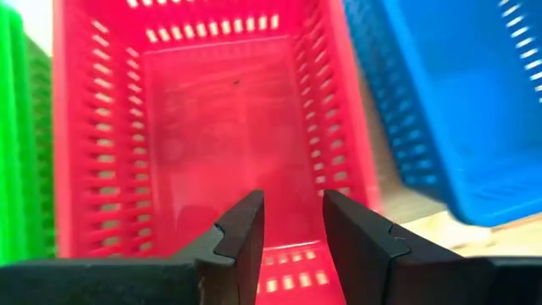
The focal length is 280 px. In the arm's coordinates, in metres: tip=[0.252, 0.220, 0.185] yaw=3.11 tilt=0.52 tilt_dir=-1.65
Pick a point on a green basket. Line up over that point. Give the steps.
Green basket: pixel (27, 221)
Going straight down, the gripper lands at: (289, 202)
Error right in the picture ≈ -0.106 m
Error up in the picture ≈ -0.006 m
Picture right, in the arm's axes = (cos(yaw), sin(yaw)) = (cos(3.11), sin(3.11)) = (-1.000, 0.032)
Picture up, in the arm's axes = (-sin(yaw), cos(yaw)) = (-0.032, -1.000)
Move = error right * picture right + error up * picture up = -0.106 * (-1.000, 0.032) + (-0.006) * (-0.032, -1.000) = (0.106, 0.003) m
Goal = tip + move = (0.252, 0.220) + (0.106, 0.003) = (0.358, 0.223) m
Length of the move = sqrt(0.106^2 + 0.003^2) = 0.106 m
Already lined up (within 0.02 m)? 0.106 >= 0.02, so no
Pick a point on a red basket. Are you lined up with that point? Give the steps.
Red basket: pixel (209, 110)
Going straight down, the gripper lands at: (289, 202)
Error right in the picture ≈ -0.047 m
Error up in the picture ≈ 0.055 m
Picture right, in the arm's axes = (cos(yaw), sin(yaw)) = (cos(3.11), sin(3.11)) = (-1.000, 0.032)
Picture up, in the arm's axes = (-sin(yaw), cos(yaw)) = (-0.032, -1.000)
Move = error right * picture right + error up * picture up = -0.047 * (-1.000, 0.032) + 0.055 * (-0.032, -1.000) = (0.045, -0.057) m
Goal = tip + move = (0.252, 0.220) + (0.045, -0.057) = (0.297, 0.163) m
Length of the move = sqrt(0.045^2 + (-0.057)^2) = 0.073 m
Lined up (within 0.02 m)? 0.073 >= 0.02, so no
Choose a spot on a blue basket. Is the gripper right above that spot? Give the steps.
Blue basket: pixel (450, 52)
Going straight down, the gripper lands at: (289, 202)
Error right in the picture ≈ 0.102 m
Error up in the picture ≈ 0.092 m
Picture right, in the arm's axes = (cos(yaw), sin(yaw)) = (cos(3.11), sin(3.11)) = (-1.000, 0.032)
Picture up, in the arm's axes = (-sin(yaw), cos(yaw)) = (-0.032, -1.000)
Move = error right * picture right + error up * picture up = 0.102 * (-1.000, 0.032) + 0.092 * (-0.032, -1.000) = (-0.105, -0.089) m
Goal = tip + move = (0.252, 0.220) + (-0.105, -0.089) = (0.147, 0.131) m
Length of the move = sqrt((-0.105)^2 + (-0.089)^2) = 0.138 m
Lined up (within 0.02 m)? 0.138 >= 0.02, so no
